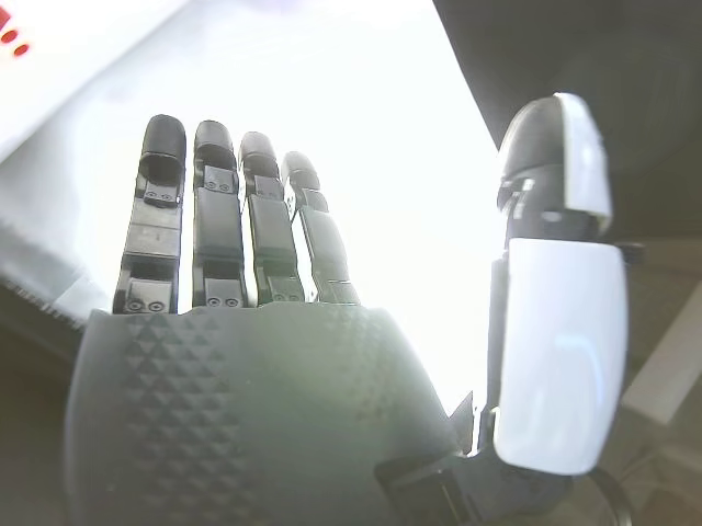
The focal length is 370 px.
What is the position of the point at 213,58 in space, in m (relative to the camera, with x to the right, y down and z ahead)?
(-0.173, -0.268, 0.416)

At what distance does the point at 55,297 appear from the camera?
0.44m

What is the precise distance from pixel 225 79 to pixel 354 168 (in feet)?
0.63

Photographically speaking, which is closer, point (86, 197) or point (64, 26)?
point (64, 26)

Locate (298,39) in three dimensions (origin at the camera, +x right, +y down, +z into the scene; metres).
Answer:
(-0.078, -0.306, 0.442)

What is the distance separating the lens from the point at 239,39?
0.42 m

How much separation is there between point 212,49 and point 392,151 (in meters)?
0.26

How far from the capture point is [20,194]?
0.40 m

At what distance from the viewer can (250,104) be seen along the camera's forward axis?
17.47 inches

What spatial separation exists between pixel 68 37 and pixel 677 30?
84.1cm

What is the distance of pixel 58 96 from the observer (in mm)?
349

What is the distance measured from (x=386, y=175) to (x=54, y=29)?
0.38 m

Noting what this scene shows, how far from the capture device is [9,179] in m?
0.39

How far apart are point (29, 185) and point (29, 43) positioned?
0.22 m

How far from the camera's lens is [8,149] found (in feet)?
1.17

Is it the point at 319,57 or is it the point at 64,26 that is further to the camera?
the point at 319,57

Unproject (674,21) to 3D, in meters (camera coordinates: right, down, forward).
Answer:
(0.509, -0.438, 0.566)

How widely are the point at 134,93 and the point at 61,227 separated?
0.18 meters

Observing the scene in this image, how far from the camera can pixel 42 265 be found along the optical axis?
0.43 metres

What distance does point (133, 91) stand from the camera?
400 mm

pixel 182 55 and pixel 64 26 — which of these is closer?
pixel 64 26
